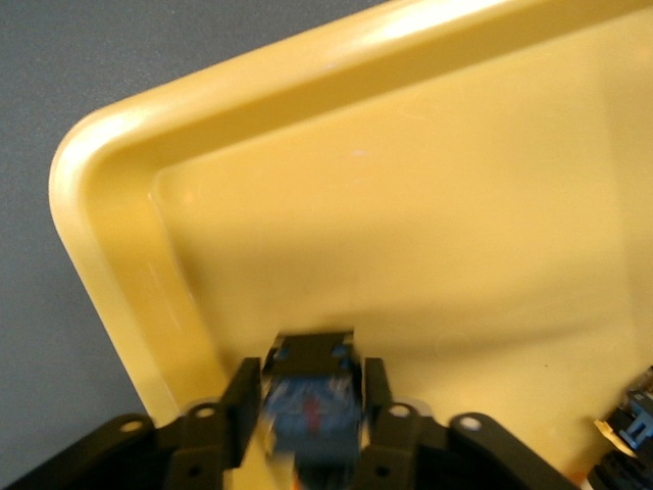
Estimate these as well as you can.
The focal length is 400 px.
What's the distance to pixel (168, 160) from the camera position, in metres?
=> ~0.158 metres
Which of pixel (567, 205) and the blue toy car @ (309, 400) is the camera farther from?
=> pixel (567, 205)
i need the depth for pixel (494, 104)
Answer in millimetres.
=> ~152 millimetres
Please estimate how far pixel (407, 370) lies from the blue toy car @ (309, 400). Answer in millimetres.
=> ~71 millimetres
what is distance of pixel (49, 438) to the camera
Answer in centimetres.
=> ~22.0 centimetres
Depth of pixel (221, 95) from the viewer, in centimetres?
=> ~13.0 centimetres
